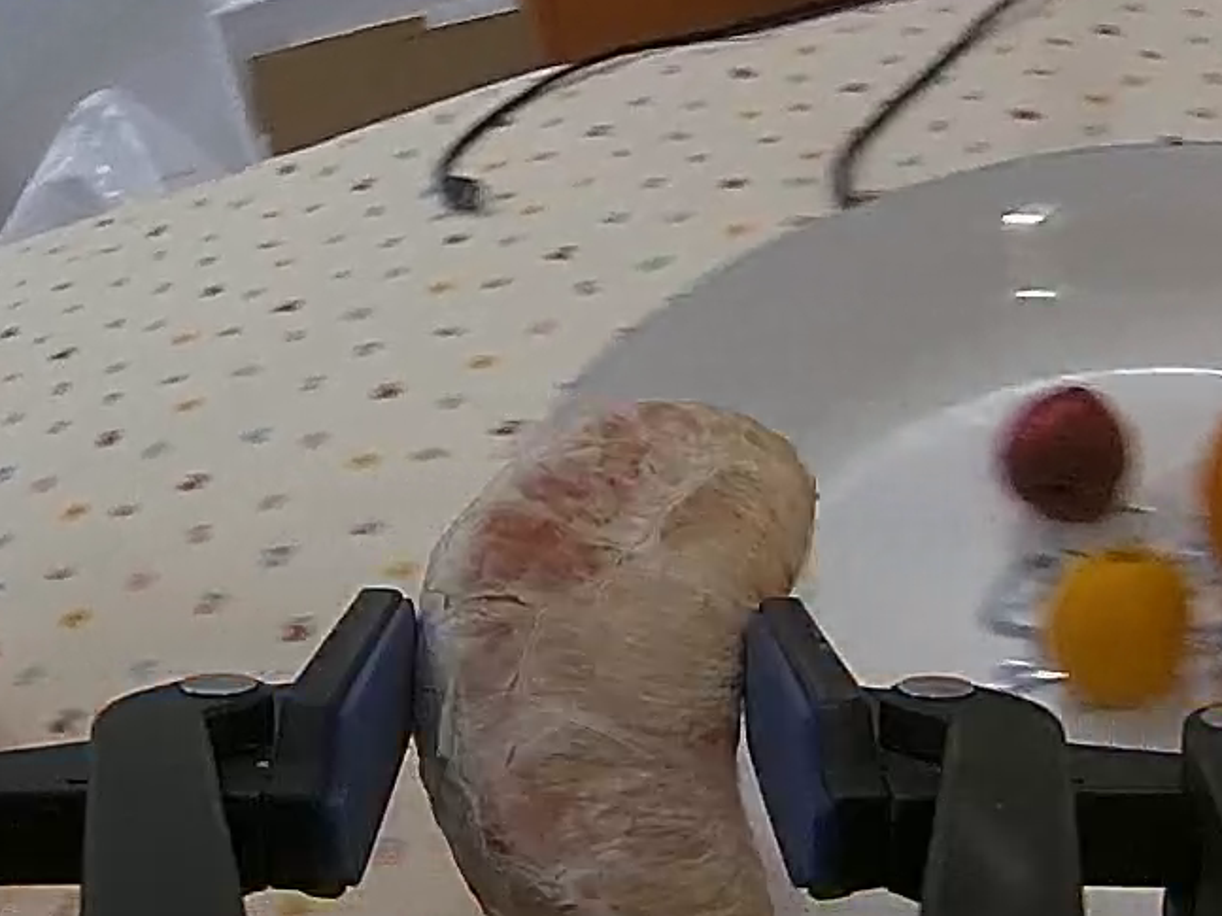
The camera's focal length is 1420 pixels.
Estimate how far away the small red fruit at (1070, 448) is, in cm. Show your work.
Real span ≈ 2.2 cm
Endpoints: (1040, 510), (1098, 395)
Apparent span = √((1098 - 1040)² + (510 - 395)²) = 129 px
Distance from the camera = focal length · real span / apparent span = 1420 · 2.2 / 129 = 24.2 cm
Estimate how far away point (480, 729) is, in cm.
11.8
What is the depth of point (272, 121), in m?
1.734
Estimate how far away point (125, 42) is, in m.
1.758
